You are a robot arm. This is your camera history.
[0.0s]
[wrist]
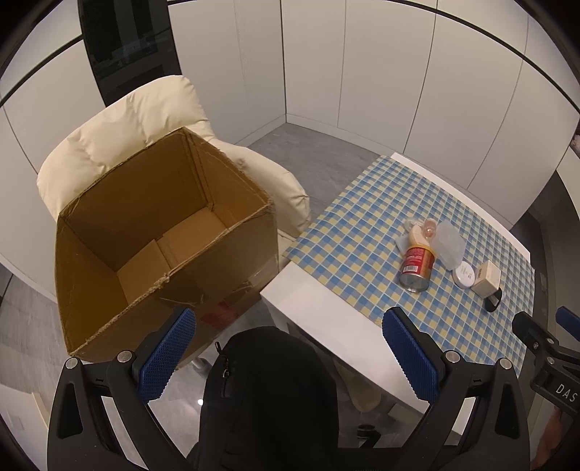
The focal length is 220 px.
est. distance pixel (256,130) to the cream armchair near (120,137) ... 1.086 meters
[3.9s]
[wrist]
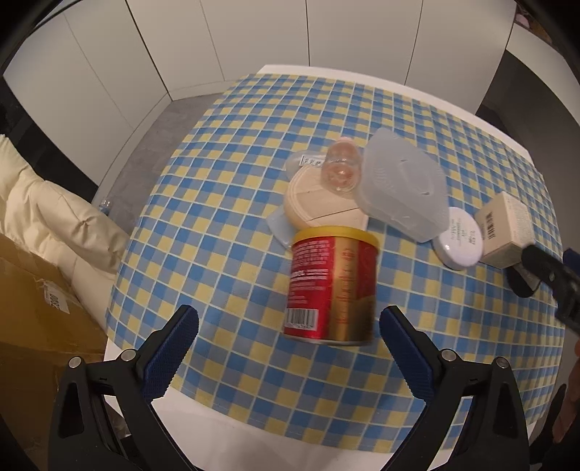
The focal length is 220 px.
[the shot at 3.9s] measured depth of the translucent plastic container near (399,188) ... 0.143 meters
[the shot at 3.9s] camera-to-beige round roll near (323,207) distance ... 0.141 meters
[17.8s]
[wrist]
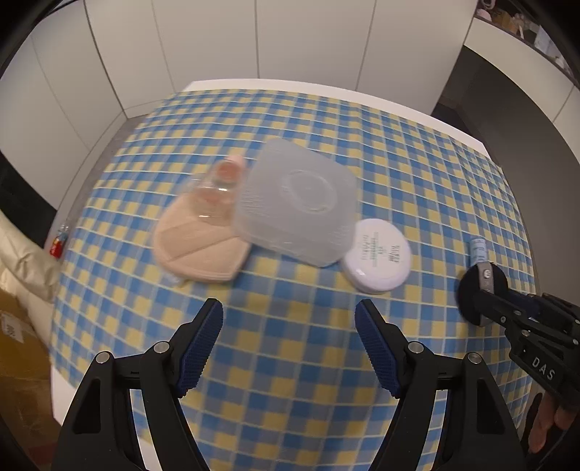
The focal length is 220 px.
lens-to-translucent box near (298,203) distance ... 0.139 meters
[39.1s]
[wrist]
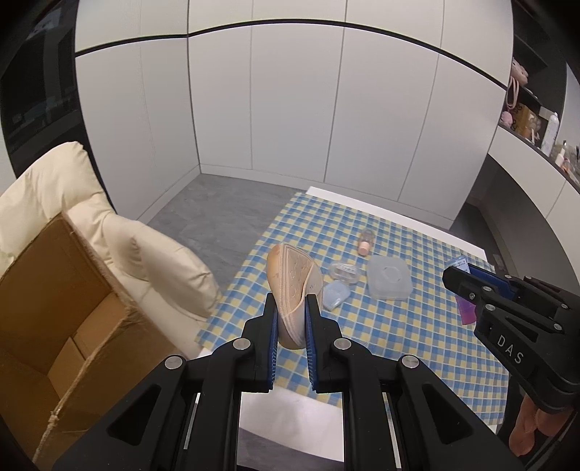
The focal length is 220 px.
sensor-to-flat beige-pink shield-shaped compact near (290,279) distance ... 0.120 meters
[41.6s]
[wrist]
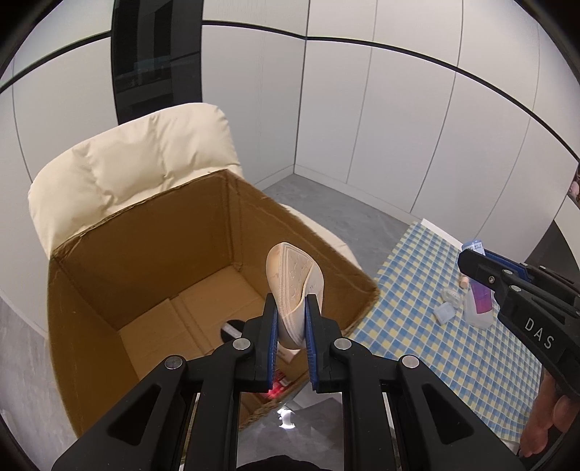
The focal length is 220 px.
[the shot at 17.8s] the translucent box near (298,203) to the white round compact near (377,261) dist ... 0.069 meters
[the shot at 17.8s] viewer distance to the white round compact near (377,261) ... 0.148 meters
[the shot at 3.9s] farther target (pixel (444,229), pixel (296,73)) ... pixel (296,73)
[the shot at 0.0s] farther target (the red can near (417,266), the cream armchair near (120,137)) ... the cream armchair
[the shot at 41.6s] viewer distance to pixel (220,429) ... 0.039 meters
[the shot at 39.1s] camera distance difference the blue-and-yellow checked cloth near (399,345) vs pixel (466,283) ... 0.172 meters
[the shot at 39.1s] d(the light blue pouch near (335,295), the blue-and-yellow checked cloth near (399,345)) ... 0.134 meters
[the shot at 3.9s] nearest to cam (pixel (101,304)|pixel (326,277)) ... pixel (326,277)
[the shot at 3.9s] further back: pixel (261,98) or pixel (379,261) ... pixel (261,98)
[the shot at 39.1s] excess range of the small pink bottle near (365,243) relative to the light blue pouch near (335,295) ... 0.072 meters
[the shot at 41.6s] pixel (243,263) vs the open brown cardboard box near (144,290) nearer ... the open brown cardboard box near (144,290)
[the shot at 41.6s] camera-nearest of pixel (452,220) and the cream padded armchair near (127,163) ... the cream padded armchair near (127,163)
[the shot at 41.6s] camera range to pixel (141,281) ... 0.303 meters
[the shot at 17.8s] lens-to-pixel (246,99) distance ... 0.251 meters
